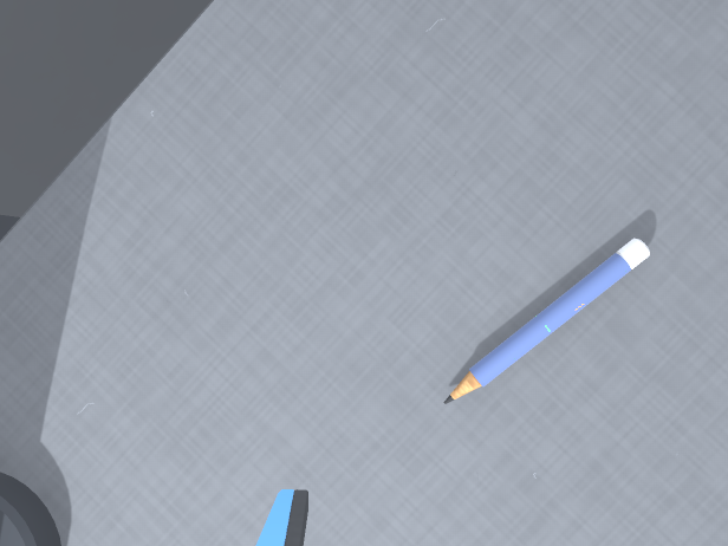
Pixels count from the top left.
What distance separates the pen seen at <552, 317> from the camera? [inches] Format: JSON
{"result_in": 10.9}
From the viewpoint of this shot, is pixel <73, 332> under 17in away? Format: JSON
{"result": true}
In this photo, does pixel <265, 36> lie less than 20in from the point the shot was taken from? Format: JSON
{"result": true}
depth of pixel <570, 493>
[inches] Format: JSON
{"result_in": 11.3}
Could you estimate how far pixel <259, 67> is from the camera? [inches] Format: JSON
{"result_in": 11.7}
